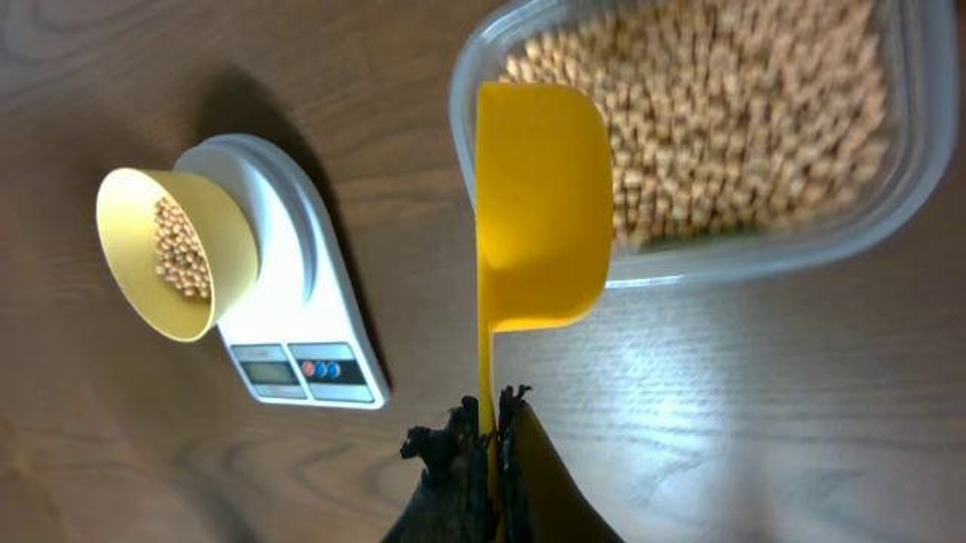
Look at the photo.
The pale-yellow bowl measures twelve centimetres across.
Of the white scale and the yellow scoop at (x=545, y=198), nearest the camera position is the yellow scoop.
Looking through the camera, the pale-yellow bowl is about thirty-five centimetres away.
